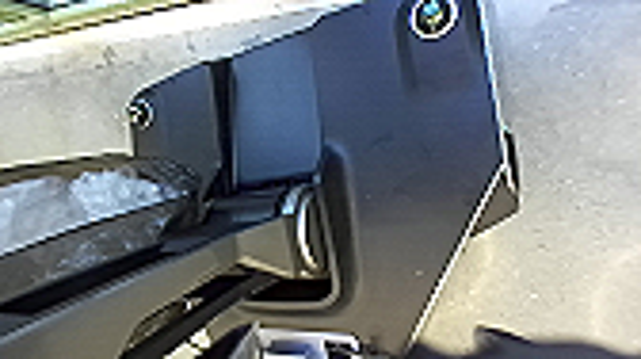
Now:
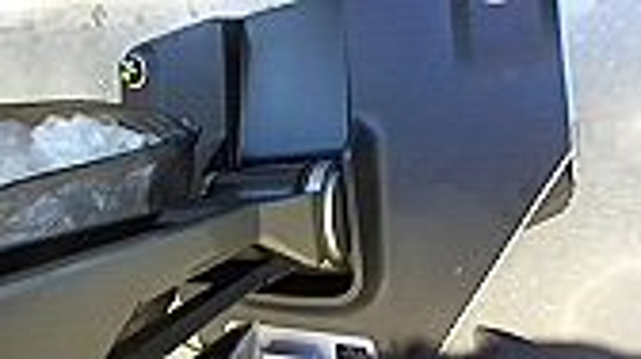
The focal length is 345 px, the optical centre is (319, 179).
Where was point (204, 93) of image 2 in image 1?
[200, 127]
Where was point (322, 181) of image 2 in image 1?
[295, 204]
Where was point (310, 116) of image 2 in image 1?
[292, 141]
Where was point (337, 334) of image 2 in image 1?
[325, 332]
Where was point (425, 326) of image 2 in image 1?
[396, 322]
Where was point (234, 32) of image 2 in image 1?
[222, 73]
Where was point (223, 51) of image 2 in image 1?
[213, 90]
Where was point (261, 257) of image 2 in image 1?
[246, 273]
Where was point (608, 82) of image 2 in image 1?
[567, 84]
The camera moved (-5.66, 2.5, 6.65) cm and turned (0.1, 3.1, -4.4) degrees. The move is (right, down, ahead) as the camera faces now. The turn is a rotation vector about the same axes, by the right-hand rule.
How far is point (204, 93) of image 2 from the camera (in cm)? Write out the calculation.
In image 1: (200, 127)
Lens distortion: small
Without the rotation = (200, 127) rotated by (-0.1, -3.1, 4.4) degrees = (183, 117)
Disparity in y = 117 − 93 = 24 px
Pixels from centre = 117 − 179 = -62 px
Depth = (focal length × move down − pixels from centre × move ahead) / disparity = (345 × 2.5 − (-62) × 6.65) / 24 = (862.5 − (-412.3)) / 24 = 1274.8 / 24 = 53.1 cm
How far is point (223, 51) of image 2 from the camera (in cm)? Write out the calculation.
In image 1: (213, 90)
Lens distortion: small
Without the rotation = (213, 90) rotated by (-0.1, -3.1, 4.4) degrees = (200, 80)
Disparity in y = 80 − 51 = 29 px
Pixels from centre = 80 − 179 = -99 px
Depth = (focal length × move down − pixels from centre × move ahead) / disparity = (345 × 2.5 − (-99) × 6.65) / 29 = (862.5 − (-658.35)) / 29 = 1520.85 / 29 = 52.4 cm
